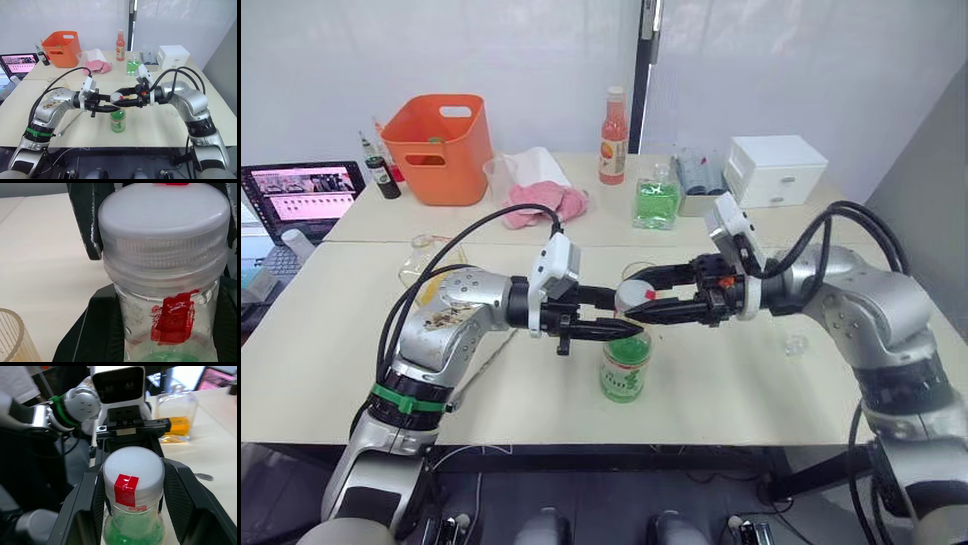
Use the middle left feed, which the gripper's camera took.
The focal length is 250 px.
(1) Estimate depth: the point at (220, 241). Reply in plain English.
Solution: It's 6.6 cm away.
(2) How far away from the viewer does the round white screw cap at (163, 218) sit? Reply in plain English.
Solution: It's about 6.0 cm away.
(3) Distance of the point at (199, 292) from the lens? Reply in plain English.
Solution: It's roughly 6.7 cm from the lens.
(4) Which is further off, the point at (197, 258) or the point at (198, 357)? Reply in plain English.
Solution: The point at (198, 357) is deeper.
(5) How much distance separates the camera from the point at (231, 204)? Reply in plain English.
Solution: Somewhere near 6.8 cm.
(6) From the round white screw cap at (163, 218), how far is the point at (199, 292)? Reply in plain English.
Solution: Somewhere around 2.3 cm.
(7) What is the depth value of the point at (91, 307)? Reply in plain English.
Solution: Approximately 7.3 cm.
